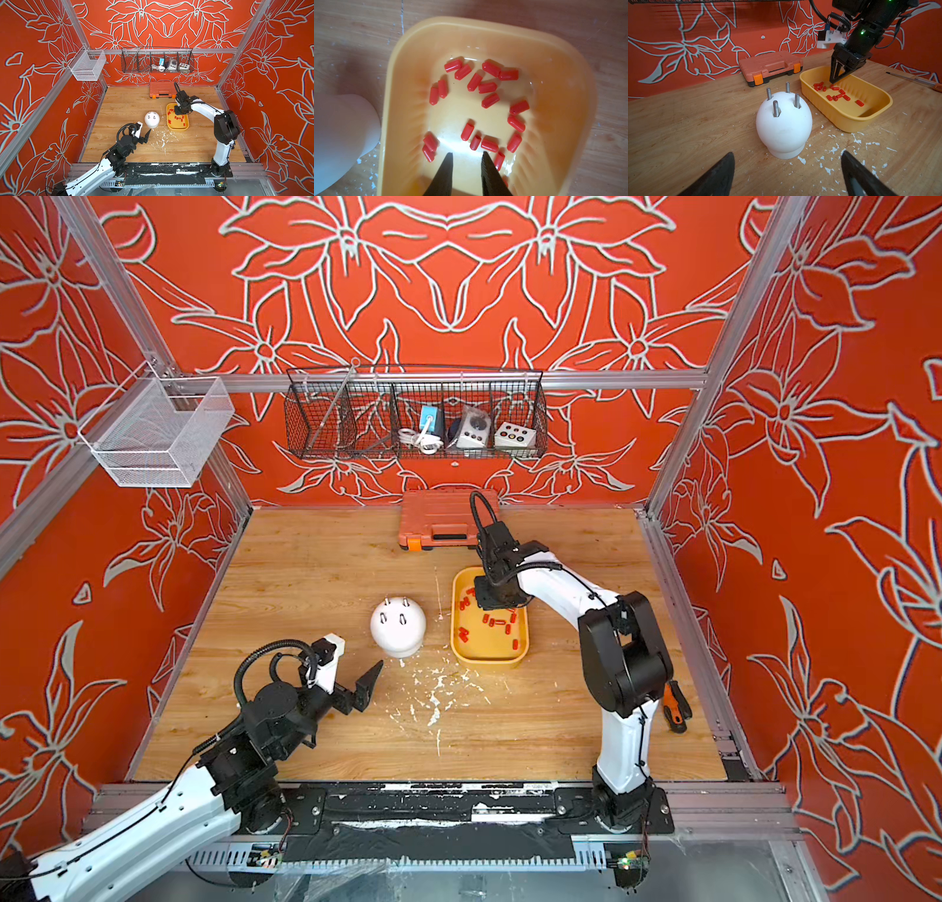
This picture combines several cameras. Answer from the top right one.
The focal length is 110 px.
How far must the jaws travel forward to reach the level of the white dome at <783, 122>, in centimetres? 8.1 centimetres
